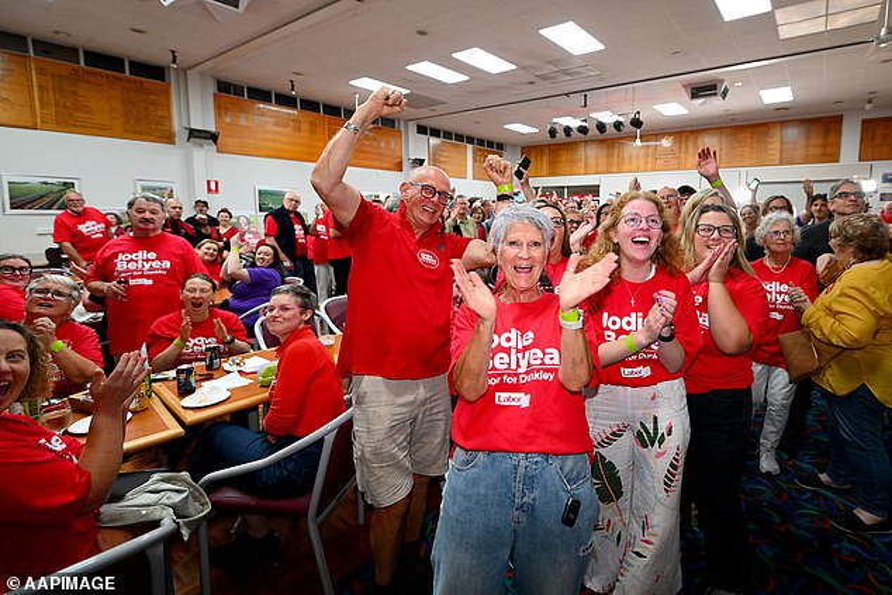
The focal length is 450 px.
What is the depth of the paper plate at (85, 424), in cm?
204.5
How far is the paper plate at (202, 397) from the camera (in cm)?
243.5
